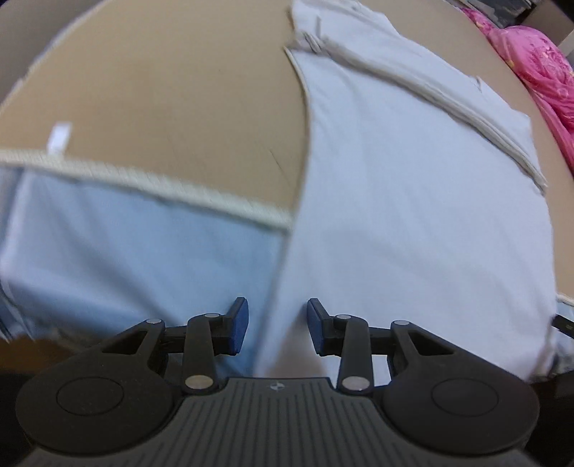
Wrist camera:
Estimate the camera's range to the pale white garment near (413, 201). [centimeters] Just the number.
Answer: 21.3
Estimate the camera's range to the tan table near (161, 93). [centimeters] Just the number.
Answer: 19.3
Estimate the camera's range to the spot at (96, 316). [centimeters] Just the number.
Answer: 13.4
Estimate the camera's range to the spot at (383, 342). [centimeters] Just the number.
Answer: 9.2
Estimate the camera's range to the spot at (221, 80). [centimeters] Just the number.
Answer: 21.0
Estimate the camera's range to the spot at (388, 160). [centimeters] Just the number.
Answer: 22.1
